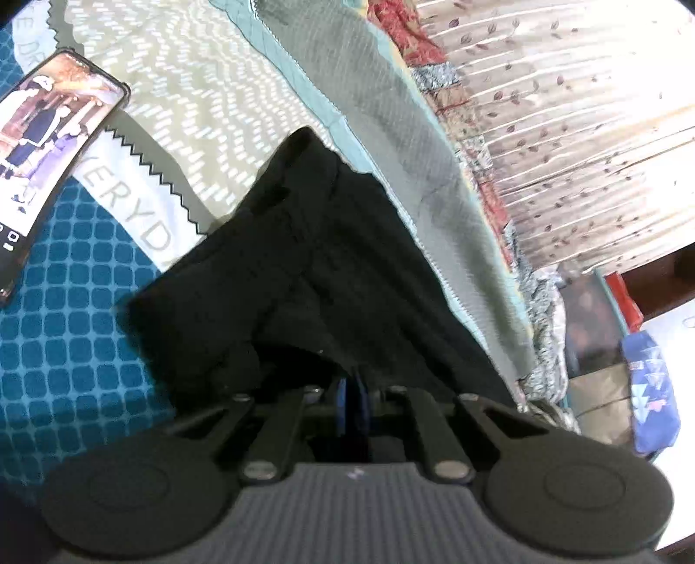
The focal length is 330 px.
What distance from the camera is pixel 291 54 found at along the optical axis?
382 millimetres

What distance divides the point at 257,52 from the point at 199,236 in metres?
0.311

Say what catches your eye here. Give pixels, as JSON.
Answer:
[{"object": "black knit pants", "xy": [304, 260]}, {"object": "blue grid-patterned bedspread", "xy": [65, 304]}]

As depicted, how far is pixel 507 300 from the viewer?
0.757m

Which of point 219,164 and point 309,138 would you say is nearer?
point 219,164

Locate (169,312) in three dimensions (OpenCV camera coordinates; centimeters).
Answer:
(-7.5, 0.6, 11.5)

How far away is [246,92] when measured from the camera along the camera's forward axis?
252 mm

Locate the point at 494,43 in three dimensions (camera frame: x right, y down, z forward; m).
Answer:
(0.515, -0.945, 0.834)

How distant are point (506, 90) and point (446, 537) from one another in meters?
1.378

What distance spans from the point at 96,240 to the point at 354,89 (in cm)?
52.3

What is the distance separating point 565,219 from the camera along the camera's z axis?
4.196 feet

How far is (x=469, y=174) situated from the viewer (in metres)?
0.830

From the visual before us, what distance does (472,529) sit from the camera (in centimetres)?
4.2

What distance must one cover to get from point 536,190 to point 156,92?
1480 millimetres

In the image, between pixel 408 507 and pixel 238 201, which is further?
pixel 238 201

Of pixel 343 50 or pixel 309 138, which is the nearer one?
pixel 309 138

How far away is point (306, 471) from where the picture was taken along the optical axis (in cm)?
5.8

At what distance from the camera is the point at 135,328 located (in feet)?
0.369
